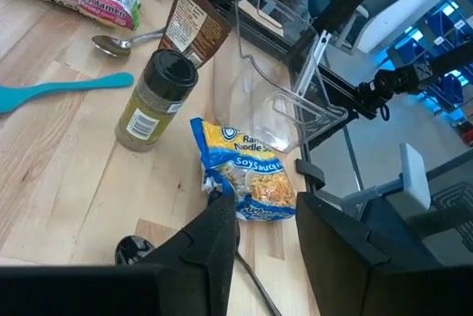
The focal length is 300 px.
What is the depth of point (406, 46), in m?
4.066
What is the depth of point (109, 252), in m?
0.247
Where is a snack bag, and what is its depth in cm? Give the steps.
Position in the image: (242, 165)
Edges: (191, 120), (289, 218)
Size in the image = sqrt((289 - 191)^2 + (218 - 120)^2) = 139 px
Actual size: about 16.5 cm
Depth = focal length * actual size / size in the image = 300 * 16.5 / 139 = 35.6 cm
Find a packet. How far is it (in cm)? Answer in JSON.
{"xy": [198, 28], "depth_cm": 35.4}
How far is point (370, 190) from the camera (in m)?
1.122
